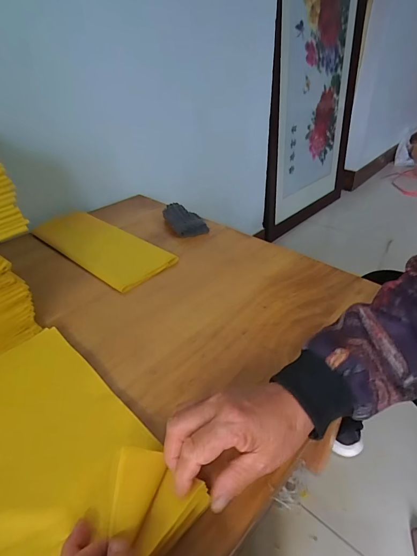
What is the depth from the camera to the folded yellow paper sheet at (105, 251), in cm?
64.0
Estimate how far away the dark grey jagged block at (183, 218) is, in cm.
68.7
